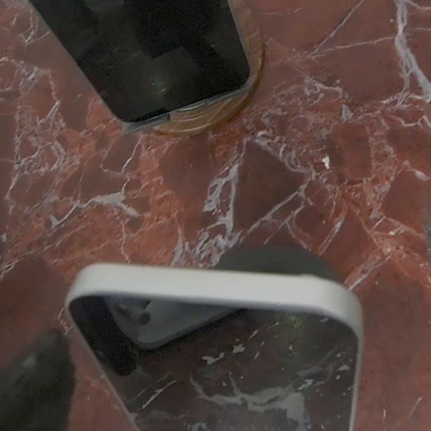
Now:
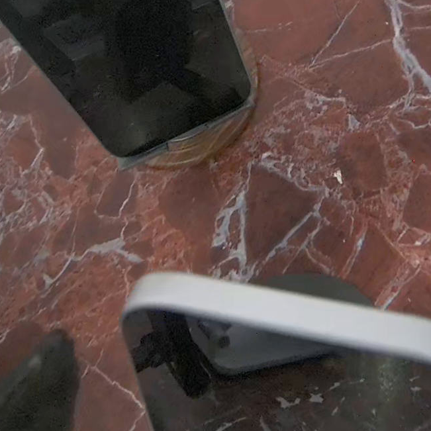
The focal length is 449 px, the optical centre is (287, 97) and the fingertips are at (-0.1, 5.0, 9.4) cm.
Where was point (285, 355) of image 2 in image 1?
[202, 319]
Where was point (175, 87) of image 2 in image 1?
[177, 64]
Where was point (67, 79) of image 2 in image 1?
[76, 44]
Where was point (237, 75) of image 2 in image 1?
[236, 59]
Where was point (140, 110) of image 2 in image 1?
[140, 81]
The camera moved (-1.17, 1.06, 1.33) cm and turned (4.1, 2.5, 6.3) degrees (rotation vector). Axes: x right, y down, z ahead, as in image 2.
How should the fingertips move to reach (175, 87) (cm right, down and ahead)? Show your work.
Match in image 1: (177, 64)
Lens distortion: small, but non-square pixels can throw off triangulation
Depth by eye ≈ 19.2 cm
Right of the camera = (x - centre x) · depth / focal length = (175 - 287) · 19.2 / 449 = -4.8 cm
Down from the camera = (y - centre y) · depth / focal length = (87 - 97) · 19.2 / 449 = -0.4 cm
Offset = (right, down, depth) - fingertips = (-4.8, -0.4, 19.2) - (-0.1, 5.0, 9.4) = (-4.7, -5.4, 9.8) cm
Between the fingers? no
